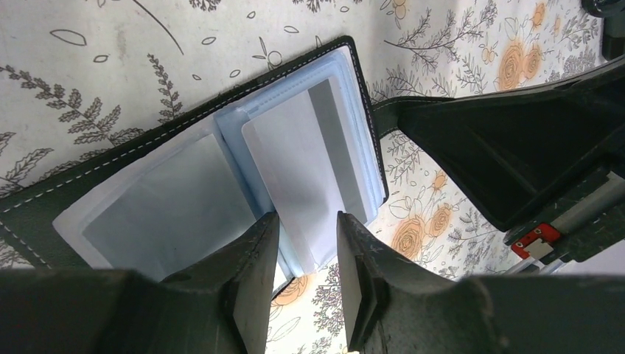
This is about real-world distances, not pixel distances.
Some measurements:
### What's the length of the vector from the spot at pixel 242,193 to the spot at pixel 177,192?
The distance is about 0.03 m.

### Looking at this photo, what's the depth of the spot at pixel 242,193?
0.14 m, roughly.

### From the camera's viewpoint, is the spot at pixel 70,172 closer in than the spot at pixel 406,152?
Yep

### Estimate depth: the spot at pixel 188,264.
About 0.13 m.

